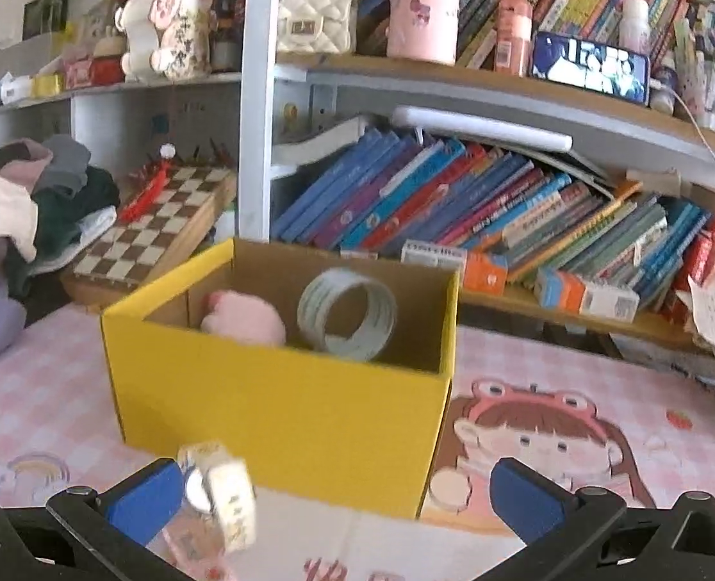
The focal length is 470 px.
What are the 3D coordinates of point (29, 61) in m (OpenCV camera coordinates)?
(-0.809, -0.617, 0.904)

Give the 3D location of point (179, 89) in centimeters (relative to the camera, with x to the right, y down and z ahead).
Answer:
(-37.3, -44.3, 91.8)

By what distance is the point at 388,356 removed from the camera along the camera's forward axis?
0.492 metres

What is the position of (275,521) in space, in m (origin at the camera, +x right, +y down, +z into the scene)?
(-0.054, 0.152, 0.288)

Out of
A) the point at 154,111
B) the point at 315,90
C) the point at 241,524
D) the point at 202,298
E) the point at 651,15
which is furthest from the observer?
the point at 154,111

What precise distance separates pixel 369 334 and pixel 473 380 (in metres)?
0.124

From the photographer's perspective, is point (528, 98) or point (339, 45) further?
point (528, 98)

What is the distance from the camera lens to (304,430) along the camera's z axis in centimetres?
28.7

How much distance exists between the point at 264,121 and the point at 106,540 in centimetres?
60.0

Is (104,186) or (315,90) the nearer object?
(104,186)

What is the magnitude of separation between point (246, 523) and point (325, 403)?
0.280 ft

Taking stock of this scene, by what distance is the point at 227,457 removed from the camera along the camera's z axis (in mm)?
248

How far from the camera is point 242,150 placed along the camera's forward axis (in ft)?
2.013

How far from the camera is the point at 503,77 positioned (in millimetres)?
531

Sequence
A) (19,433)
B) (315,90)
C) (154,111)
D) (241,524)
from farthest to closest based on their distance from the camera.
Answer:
(154,111) → (315,90) → (19,433) → (241,524)

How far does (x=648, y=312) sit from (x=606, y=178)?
0.676 feet

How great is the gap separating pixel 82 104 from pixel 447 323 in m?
0.787

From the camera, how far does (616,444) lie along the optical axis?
39.4 centimetres

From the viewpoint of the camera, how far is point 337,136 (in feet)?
2.060

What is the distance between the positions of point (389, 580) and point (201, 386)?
0.172 m

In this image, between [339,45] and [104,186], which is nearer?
[339,45]

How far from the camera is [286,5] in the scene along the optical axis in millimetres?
553

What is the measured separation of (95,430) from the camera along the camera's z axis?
34.9cm
